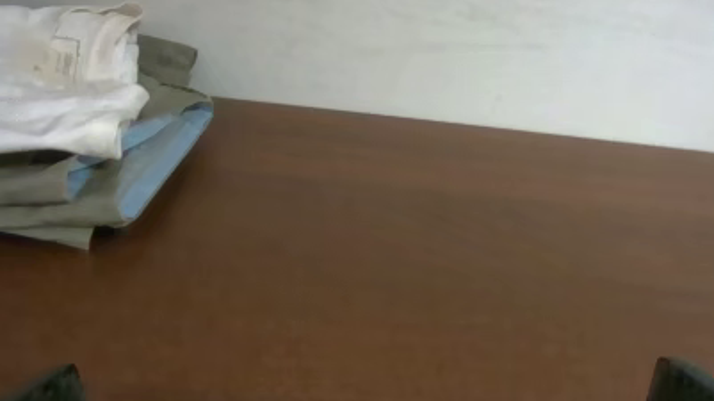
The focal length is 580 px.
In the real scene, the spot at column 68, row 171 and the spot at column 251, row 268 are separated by 5.1 inches, point to point.
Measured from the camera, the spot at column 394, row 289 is 15.3 inches away.
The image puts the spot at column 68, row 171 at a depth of 14.4 inches.
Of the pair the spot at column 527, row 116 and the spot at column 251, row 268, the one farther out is the spot at column 527, row 116.
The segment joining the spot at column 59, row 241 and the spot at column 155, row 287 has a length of 3.0 inches.
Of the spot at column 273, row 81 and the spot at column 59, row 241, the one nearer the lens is the spot at column 59, row 241.
